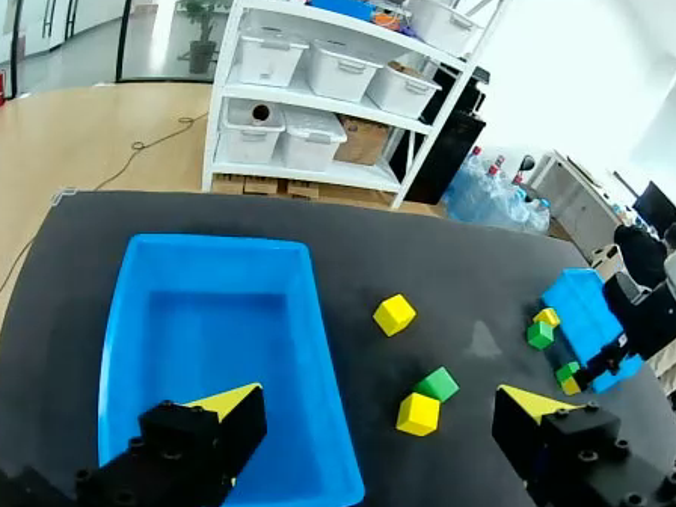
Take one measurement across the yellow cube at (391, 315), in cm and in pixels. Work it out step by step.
Physical span ≈ 4.0 cm
Edge pixels: (380, 326), (408, 302)
Apparent span = sqrt((408 - 380)^2 + (326 - 302)^2) = 37 px
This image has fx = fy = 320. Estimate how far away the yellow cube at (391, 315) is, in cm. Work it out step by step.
Distance = focal length * physical span / apparent span = 320 * 4.0 / 37 = 34.6 cm
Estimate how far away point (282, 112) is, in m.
1.388
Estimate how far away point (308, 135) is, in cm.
136.1
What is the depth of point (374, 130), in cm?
160.6
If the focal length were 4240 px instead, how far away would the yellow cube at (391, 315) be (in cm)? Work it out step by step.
Distance = focal length * physical span / apparent span = 4240 * 4.0 / 37 = 458.4 cm
